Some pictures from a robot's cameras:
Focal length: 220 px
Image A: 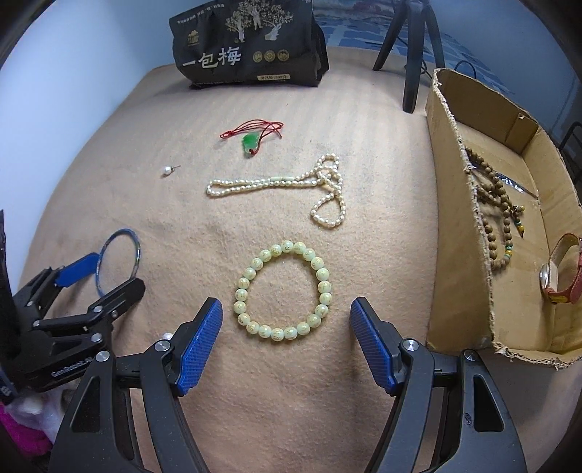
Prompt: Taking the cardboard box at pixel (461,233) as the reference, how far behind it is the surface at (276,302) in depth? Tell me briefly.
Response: About 4.5 centimeters further away.

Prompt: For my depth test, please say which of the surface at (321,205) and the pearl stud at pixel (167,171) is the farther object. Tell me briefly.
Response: The pearl stud at pixel (167,171), I'd say.

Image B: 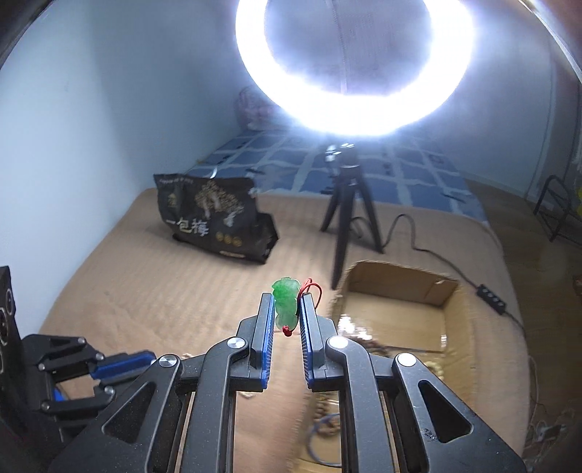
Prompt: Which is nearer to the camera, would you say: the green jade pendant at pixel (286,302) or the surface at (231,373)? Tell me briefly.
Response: Going with the surface at (231,373).

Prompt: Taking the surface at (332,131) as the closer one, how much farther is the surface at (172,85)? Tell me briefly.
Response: Just about 33.2 centimeters.

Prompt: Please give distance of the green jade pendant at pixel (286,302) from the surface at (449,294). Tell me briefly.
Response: Around 26.3 centimeters.

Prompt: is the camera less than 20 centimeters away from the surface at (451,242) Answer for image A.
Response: Yes.

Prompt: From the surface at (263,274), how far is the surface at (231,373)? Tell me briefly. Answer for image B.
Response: 28.9 centimeters

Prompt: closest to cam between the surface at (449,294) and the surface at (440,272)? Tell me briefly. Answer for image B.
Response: The surface at (449,294) is closest.

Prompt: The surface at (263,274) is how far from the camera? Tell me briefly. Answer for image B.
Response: About 35.5 centimeters from the camera.

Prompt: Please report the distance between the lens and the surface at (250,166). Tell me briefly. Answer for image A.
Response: 18.2 centimeters, roughly.

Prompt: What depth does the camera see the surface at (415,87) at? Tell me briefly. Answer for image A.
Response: It's roughly 18.5 centimeters from the lens.

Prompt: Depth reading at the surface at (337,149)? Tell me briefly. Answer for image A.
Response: 17.7 centimeters.

